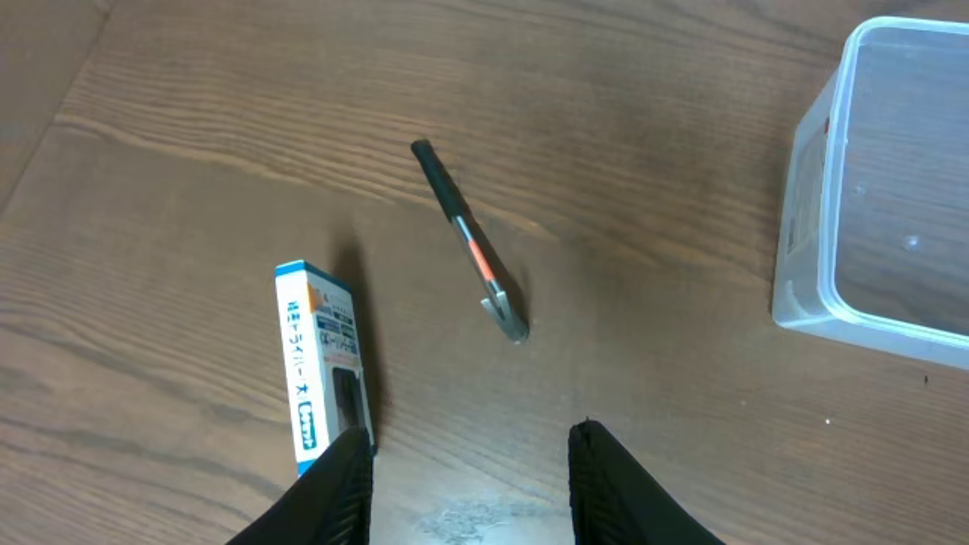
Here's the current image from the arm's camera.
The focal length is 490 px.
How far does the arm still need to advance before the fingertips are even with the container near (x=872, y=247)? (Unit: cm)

25.2 centimetres

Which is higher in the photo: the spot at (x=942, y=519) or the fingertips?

the fingertips

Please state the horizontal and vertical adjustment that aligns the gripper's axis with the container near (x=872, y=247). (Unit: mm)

276 millimetres to the right, 65 millimetres down

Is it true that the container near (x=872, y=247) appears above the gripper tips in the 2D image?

yes

